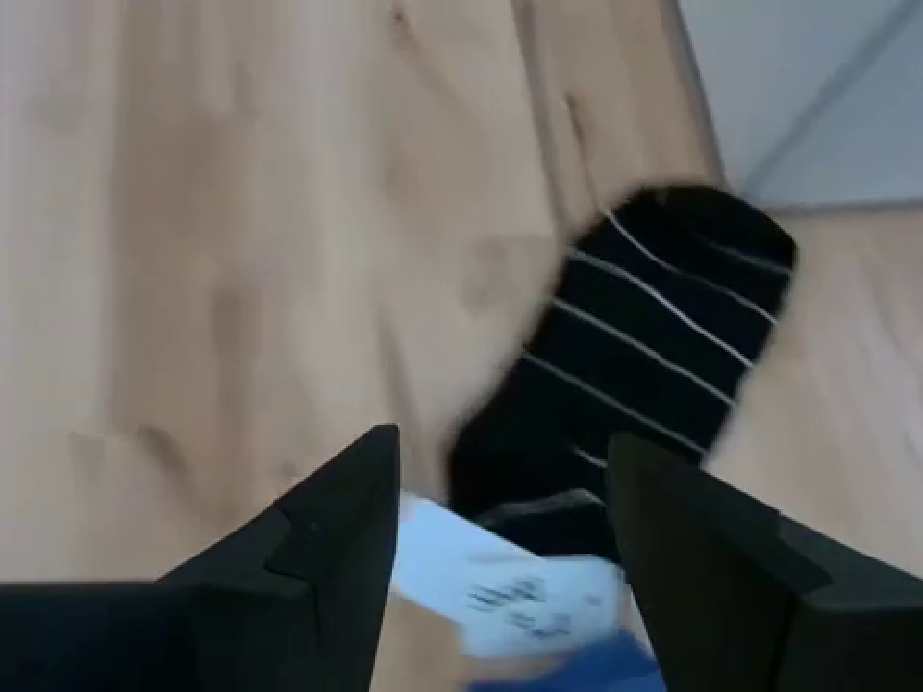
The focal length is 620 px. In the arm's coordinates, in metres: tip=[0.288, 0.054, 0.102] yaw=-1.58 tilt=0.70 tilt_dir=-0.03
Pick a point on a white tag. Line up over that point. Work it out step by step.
White tag: at (502, 575)
Where the gripper would land: (474, 508)
Gap right in the image ≈ 0.008 m
Gap up in the image ≈ -0.021 m
Image right, in the arm's axes = (cos(yaw), sin(yaw)) = (cos(-1.58), sin(-1.58)) = (-0.009, -1.000)
Image up, in the arm's axes = (-sin(yaw), cos(yaw)) = (1.000, -0.009)
Move = gap right × image right + gap up × image up = 0.008 × (-0.009, -1.000) + (-0.021) × (1.000, -0.009) = (-0.021, -0.008) m
Goal = tip + move = (0.288, 0.054) + (-0.021, -0.008) = (0.267, 0.046) m
Distance to move = √((-0.021)² + (-0.008)²) = 0.022 m
Lined up to begin with (within 0.02 m)? 0.022 ≥ 0.02, so no
